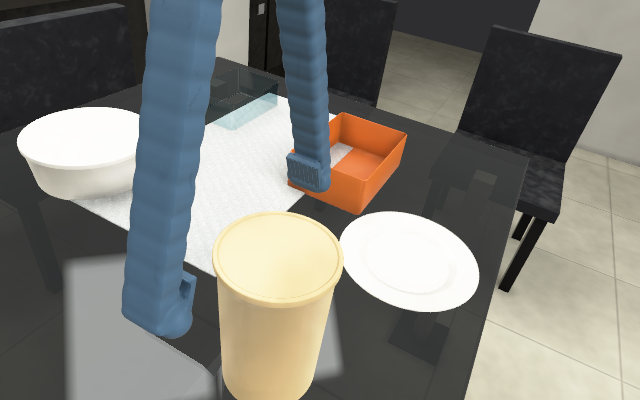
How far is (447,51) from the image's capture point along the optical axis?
464.6 cm

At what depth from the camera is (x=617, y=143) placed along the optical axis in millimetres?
2942

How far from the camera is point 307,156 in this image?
17.19 inches

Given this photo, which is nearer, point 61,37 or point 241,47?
point 61,37

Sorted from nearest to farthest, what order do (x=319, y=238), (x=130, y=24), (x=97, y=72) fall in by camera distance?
(x=319, y=238)
(x=97, y=72)
(x=130, y=24)

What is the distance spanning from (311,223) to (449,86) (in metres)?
3.592

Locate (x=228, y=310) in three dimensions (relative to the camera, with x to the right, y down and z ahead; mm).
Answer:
(-98, 119, 463)

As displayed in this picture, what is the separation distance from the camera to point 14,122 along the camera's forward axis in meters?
1.171

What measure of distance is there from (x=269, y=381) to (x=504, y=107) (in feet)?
5.631

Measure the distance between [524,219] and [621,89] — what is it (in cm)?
145.7

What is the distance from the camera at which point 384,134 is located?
1.072 metres

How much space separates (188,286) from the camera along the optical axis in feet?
0.971

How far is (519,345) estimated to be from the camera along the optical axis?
1610 millimetres

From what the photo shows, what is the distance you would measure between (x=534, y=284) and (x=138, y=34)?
2.239 m

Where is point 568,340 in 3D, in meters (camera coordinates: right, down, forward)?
(0.953, 0.539, 1.658)

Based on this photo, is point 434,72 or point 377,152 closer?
point 377,152

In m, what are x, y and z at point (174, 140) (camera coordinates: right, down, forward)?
(-0.081, -0.033, 0.240)

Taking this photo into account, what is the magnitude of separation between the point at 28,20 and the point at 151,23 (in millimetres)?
1182

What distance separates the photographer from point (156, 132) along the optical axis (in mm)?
244

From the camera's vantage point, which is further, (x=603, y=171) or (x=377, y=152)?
(x=603, y=171)

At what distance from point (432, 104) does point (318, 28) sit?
10.665 feet

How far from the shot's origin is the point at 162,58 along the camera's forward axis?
9.09 inches

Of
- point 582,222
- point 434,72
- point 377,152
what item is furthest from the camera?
point 434,72
